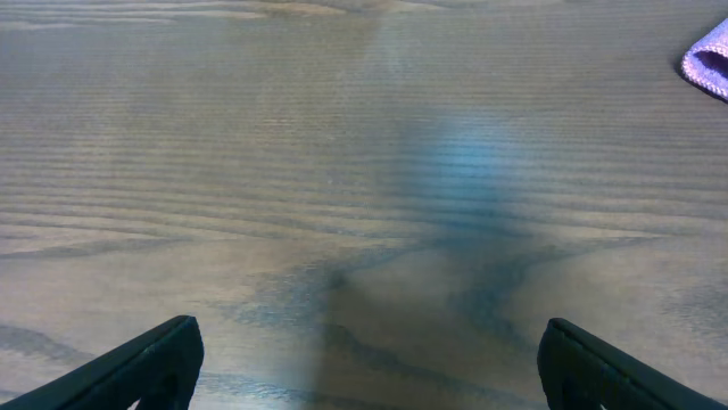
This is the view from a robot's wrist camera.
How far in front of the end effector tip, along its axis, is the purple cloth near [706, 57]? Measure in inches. 6.8 inches.
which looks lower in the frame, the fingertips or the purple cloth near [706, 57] The fingertips.
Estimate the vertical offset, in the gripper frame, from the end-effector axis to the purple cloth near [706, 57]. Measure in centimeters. 5.5 centimeters up.
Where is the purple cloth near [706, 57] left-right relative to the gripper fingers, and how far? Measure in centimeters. 20.9 centimeters to the right.
